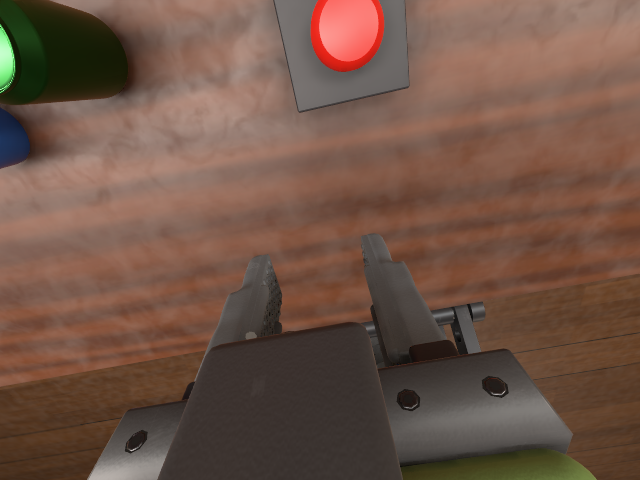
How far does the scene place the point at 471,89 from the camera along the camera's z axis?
290 millimetres

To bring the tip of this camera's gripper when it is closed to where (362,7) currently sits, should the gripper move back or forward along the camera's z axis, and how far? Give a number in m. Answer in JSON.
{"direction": "forward", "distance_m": 0.044}

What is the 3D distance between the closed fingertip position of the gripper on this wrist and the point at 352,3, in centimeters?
18.3

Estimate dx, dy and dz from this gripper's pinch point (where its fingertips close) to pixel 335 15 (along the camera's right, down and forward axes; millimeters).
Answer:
(11, -170, 45)

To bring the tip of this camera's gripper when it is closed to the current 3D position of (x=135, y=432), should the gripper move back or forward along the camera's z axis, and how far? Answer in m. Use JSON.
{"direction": "back", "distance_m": 0.090}

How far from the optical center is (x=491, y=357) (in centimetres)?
6.6

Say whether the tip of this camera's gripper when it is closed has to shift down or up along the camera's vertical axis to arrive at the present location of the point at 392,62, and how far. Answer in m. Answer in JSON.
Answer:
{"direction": "up", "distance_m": 0.163}

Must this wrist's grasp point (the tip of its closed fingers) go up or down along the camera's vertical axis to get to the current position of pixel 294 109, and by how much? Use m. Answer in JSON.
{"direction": "up", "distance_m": 0.145}

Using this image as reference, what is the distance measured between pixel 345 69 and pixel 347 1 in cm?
4.1

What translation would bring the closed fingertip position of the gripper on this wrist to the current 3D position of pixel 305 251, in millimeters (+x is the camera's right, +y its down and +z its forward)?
(-18, 0, 214)

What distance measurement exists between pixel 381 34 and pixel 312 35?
5.1 centimetres

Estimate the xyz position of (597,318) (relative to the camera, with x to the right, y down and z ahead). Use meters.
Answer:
(1.393, 0.394, 1.471)

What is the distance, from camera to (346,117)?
29.8cm

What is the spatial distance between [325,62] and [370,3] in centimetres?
4.7

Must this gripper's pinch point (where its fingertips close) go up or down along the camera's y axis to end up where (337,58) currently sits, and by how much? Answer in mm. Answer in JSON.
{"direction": "up", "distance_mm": 148}

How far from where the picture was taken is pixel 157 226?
348mm

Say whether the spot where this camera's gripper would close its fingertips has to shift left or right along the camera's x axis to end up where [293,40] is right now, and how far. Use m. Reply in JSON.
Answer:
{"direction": "left", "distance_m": 0.021}

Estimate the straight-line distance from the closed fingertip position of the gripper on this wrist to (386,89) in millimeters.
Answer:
184

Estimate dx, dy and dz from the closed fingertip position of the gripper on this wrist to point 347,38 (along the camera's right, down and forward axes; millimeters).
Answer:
(20, -158, 51)

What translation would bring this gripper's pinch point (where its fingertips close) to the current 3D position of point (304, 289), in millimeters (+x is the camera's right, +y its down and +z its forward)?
(-21, 53, 242)
